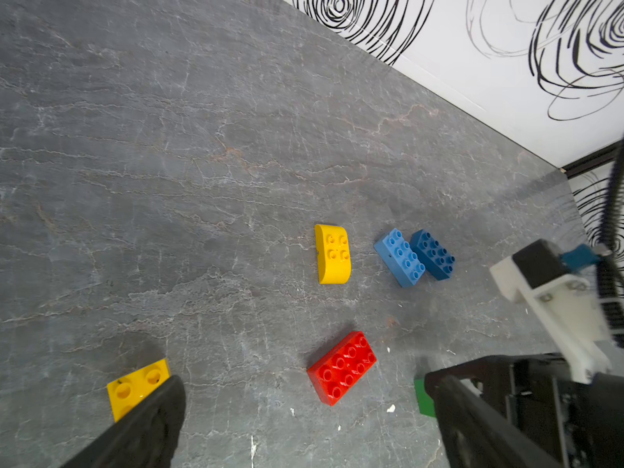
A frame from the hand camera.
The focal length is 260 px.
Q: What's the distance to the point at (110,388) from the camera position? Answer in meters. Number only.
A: 0.155
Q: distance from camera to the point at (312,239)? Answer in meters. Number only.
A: 0.295
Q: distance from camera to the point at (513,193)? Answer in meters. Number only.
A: 0.542
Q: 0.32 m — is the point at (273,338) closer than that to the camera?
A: Yes.
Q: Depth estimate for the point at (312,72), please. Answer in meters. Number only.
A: 0.385
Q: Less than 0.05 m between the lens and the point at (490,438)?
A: No.
